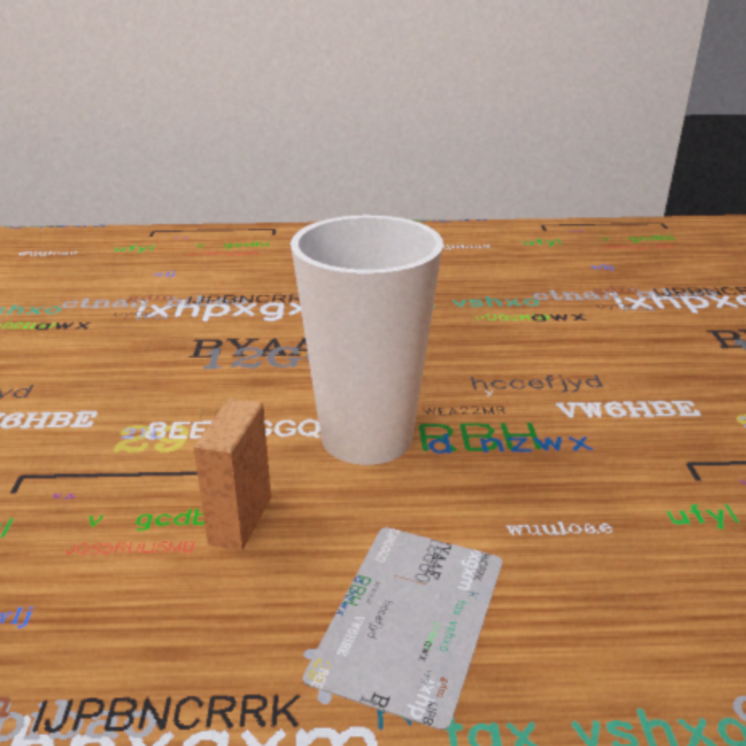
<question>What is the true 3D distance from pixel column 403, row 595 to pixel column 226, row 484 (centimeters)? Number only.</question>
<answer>8.3</answer>
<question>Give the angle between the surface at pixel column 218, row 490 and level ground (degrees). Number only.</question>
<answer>90</answer>
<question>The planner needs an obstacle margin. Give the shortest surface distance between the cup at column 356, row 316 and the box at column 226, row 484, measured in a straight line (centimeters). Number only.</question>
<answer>3.7</answer>
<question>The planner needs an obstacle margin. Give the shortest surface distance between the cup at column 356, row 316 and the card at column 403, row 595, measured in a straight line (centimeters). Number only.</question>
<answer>4.6</answer>
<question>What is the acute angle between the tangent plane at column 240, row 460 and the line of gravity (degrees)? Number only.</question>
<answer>0</answer>
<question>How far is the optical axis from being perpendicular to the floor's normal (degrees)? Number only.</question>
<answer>31</answer>
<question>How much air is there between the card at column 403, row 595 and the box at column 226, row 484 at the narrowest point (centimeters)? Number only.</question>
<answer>5.0</answer>
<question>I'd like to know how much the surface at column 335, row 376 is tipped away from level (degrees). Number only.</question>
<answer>84</answer>
